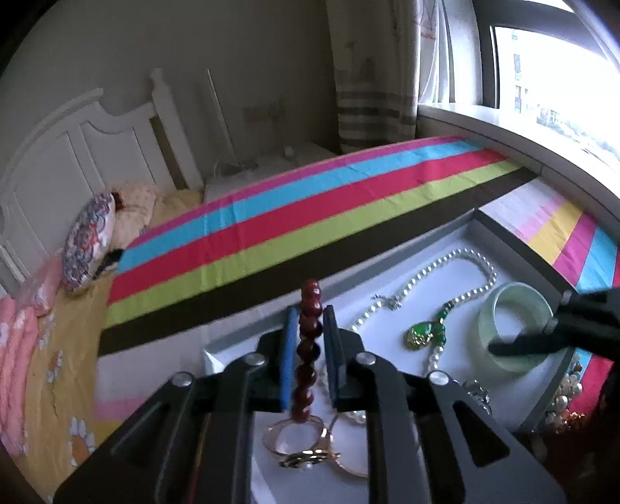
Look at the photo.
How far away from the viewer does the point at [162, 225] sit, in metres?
About 0.384 m from the camera.
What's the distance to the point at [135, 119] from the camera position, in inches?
25.7 in.
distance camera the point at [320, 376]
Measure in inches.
I'd estimate 5.9 in.
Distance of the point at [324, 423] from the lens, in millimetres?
I'd say 126 mm.
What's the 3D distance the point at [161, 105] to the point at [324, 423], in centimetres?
The distance is about 106.3 cm.
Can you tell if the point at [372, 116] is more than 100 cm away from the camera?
no
